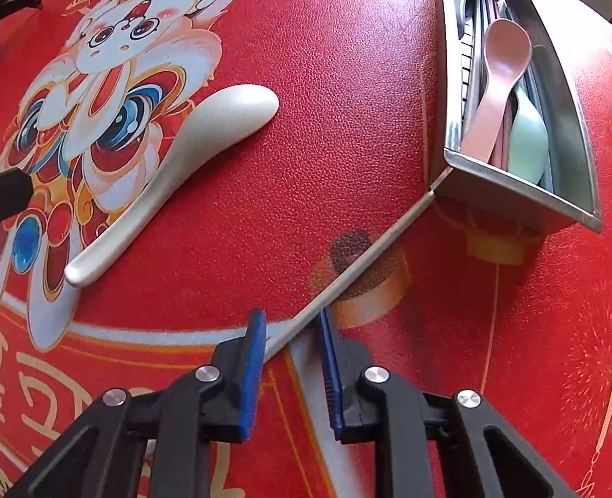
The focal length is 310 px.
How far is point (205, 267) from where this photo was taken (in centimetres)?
13.9

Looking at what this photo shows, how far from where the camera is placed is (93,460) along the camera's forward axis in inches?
1.69

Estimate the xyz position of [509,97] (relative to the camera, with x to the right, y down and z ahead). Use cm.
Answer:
(12.3, -8.8, 13.8)

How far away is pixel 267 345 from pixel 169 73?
180 millimetres

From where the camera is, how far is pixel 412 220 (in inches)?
5.62

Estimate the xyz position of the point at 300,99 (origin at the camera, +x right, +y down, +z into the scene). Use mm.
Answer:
(-2, -84, 159)

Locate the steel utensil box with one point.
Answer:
[510, 194]

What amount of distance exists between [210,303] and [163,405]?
0.244ft

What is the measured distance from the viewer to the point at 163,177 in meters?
0.140

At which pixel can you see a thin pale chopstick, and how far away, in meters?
(358, 265), 0.139 meters

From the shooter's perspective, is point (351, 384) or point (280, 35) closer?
point (351, 384)

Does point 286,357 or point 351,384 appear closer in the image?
point 351,384

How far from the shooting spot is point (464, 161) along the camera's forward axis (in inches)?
4.12

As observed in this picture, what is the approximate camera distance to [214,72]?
166 millimetres

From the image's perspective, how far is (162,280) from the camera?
5.44 inches

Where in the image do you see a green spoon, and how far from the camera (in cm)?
[528, 134], 12.9 cm

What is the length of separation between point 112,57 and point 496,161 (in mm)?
279

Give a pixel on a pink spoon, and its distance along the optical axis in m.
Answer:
[498, 69], 0.142 m

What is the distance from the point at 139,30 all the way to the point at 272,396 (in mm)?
282

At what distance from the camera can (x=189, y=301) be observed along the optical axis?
13.6cm

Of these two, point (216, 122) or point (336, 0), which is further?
point (336, 0)
